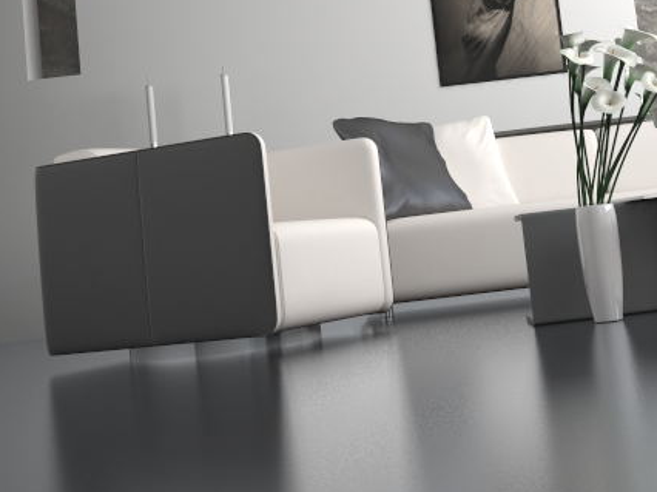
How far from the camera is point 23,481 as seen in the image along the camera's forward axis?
1.93 meters

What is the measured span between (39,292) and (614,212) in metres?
5.04

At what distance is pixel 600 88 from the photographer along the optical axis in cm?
352

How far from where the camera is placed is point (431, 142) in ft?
19.1

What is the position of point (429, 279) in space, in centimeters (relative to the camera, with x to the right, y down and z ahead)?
(40, 13, 537)

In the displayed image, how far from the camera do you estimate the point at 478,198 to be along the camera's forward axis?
19.0 feet

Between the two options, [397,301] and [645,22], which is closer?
[397,301]

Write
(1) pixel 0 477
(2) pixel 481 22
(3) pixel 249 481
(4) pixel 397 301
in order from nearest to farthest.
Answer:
(3) pixel 249 481, (1) pixel 0 477, (4) pixel 397 301, (2) pixel 481 22

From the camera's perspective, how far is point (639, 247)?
383cm

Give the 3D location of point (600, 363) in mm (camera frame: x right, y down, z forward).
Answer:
(507, 217, 2548)

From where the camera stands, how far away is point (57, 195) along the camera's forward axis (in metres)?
4.52

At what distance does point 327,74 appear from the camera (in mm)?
7887

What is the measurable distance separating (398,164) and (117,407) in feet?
9.38

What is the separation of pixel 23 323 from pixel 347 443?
6419mm

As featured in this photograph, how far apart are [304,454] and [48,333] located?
112 inches

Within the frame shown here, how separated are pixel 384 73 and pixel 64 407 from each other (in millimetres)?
5051

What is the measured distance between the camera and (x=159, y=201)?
4318 mm

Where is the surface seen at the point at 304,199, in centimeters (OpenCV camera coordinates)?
(-8, -17, 488)

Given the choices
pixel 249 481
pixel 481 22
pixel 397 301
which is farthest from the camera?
pixel 481 22

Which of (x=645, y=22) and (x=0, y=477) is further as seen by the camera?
(x=645, y=22)

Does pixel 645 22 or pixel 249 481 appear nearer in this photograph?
pixel 249 481

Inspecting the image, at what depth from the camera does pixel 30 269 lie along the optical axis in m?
8.07

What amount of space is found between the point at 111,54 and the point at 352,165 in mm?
3615
